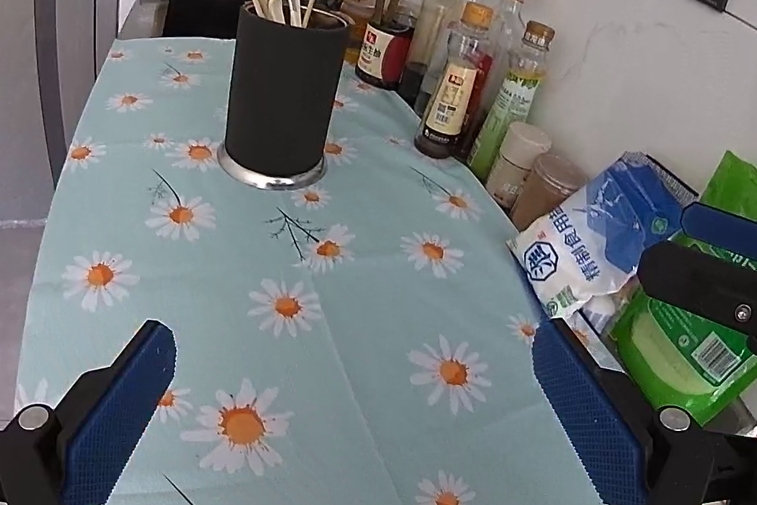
[INFO] width of the black cylindrical utensil holder @ [284, 82]: 10.0cm
[INFO] the black cylindrical utensil holder @ [284, 82] distance from lens: 38.4cm
